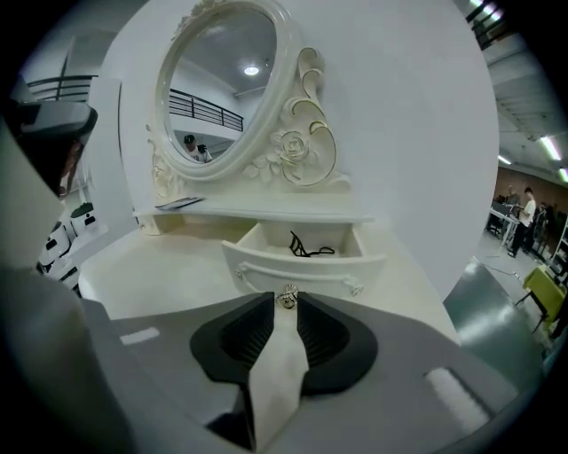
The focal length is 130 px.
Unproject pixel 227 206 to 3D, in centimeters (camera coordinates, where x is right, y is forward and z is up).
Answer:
(-11.5, 26.0, 4.0)

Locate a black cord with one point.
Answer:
(305, 254)

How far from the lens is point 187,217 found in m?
0.397

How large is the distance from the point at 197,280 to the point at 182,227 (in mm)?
283

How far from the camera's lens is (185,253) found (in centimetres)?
26.6

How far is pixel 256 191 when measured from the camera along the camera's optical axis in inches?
12.86

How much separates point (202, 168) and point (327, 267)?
0.391 metres

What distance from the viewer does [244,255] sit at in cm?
13.4

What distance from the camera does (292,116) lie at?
0.227 m

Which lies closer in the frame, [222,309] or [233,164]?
[222,309]

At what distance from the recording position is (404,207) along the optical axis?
0.817 feet

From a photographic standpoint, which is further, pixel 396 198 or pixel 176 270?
pixel 396 198

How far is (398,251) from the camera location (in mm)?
221

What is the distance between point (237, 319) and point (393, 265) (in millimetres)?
253

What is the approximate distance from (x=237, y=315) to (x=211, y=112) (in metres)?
5.213

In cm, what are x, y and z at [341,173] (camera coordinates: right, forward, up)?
(11.9, 25.6, 10.9)

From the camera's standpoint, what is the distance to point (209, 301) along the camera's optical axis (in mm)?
159
